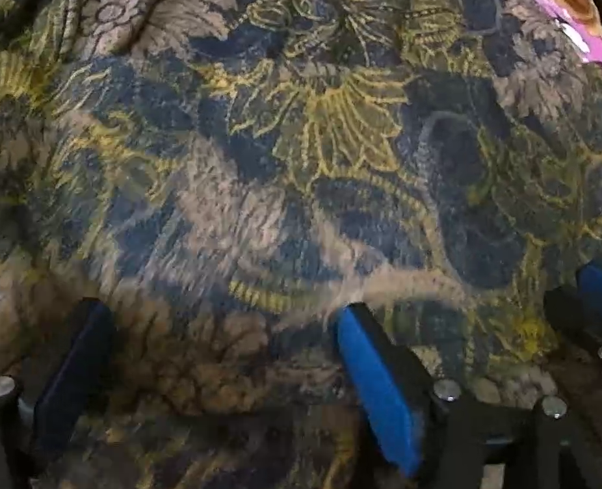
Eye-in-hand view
> What's the range from the camera to the point at (294, 12) in centimeters?
16.6
> Quick one: depth of the point at (559, 203) in centimeters?
16.9
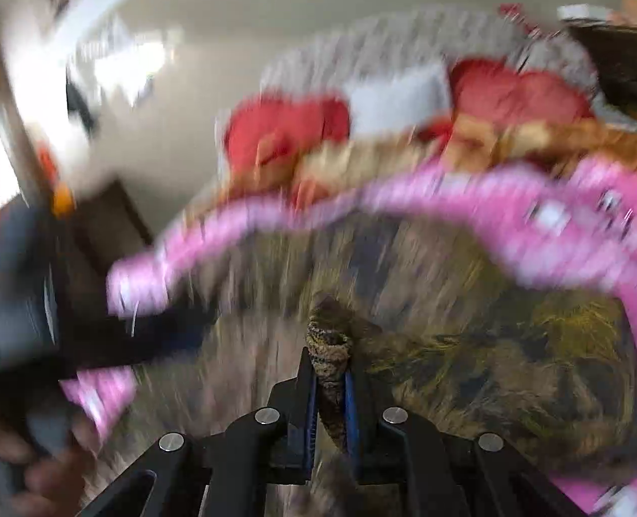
> What's the range from the camera to the point at (197, 393) in centimeters?
26.5
> Quick one: depth of the cloth seen at (508, 341) in centimeters?
17.6
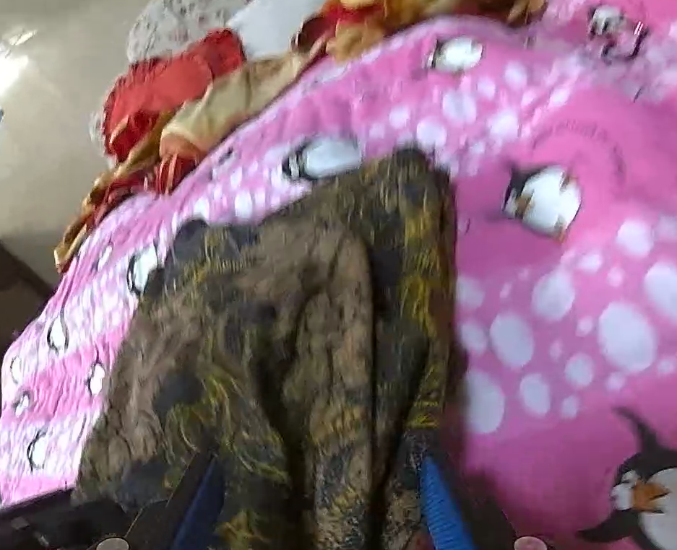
> What's the range from the camera to the garment seen at (293, 333) in centimeters?
16.7
> Quick one: depth of the point at (519, 301) in centimeters?
16.2
